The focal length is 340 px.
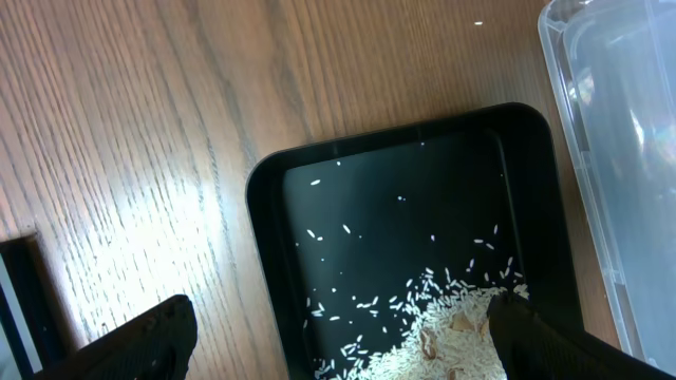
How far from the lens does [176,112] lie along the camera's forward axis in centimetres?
22.9

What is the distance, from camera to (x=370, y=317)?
0.24 metres

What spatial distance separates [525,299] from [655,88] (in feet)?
0.60

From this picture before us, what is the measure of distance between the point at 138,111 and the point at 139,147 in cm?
2.4

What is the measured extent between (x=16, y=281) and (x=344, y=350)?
21.6 cm

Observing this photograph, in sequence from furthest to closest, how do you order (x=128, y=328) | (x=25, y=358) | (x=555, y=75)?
(x=555, y=75) → (x=25, y=358) → (x=128, y=328)

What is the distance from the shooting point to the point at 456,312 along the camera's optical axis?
0.25 m

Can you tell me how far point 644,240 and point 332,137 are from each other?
0.828 ft

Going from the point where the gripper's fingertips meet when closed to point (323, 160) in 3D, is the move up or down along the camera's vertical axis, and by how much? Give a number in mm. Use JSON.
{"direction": "up", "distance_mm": 54}

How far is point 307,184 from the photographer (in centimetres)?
23.6

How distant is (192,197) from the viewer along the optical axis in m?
0.23

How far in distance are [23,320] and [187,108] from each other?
166 millimetres

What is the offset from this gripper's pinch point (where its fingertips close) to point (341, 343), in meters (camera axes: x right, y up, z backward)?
(0.001, -0.075, -0.149)

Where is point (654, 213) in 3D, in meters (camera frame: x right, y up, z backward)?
(0.240, -0.017, -0.260)

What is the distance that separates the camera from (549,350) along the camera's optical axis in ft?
0.22

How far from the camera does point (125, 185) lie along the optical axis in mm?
229

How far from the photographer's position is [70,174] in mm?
225

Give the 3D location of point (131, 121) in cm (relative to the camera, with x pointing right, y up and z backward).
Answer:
(-14.0, 4.6, -22.7)

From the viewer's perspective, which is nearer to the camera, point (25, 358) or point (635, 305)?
point (25, 358)

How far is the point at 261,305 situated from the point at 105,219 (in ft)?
0.40

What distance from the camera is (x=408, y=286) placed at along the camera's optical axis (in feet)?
0.81

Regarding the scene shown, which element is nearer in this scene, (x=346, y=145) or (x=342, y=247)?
(x=346, y=145)

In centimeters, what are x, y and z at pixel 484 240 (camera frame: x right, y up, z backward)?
(10.5, -3.6, -25.0)

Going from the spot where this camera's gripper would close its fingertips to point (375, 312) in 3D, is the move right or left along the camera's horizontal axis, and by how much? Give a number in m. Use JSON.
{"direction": "right", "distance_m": 0.026}

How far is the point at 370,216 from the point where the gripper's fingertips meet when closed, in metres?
0.15

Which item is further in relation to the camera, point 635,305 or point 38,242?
point 635,305

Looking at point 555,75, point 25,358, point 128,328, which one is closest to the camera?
point 128,328
